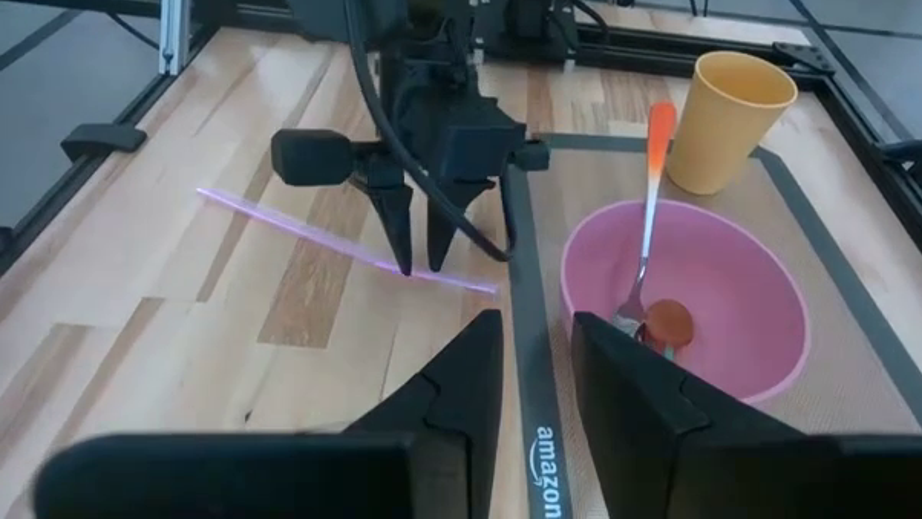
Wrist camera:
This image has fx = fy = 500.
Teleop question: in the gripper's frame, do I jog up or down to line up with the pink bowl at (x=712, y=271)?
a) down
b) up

a) down

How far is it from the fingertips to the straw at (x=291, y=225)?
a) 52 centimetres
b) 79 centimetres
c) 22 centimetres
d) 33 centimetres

d) 33 centimetres

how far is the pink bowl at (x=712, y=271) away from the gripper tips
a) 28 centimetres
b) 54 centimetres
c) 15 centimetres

a) 28 centimetres

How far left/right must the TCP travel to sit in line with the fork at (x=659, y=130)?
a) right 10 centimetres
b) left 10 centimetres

a) right 10 centimetres

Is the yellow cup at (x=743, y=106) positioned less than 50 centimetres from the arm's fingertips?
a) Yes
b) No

a) Yes

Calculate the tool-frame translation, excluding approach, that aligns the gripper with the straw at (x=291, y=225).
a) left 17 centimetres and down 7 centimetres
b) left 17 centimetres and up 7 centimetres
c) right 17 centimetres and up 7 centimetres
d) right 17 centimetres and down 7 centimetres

a) left 17 centimetres and down 7 centimetres

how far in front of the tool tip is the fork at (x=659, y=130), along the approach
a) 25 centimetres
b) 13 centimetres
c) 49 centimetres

a) 25 centimetres

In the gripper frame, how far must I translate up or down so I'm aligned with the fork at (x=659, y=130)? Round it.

Up 1 centimetre

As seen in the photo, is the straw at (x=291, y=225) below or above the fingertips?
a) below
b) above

b) above

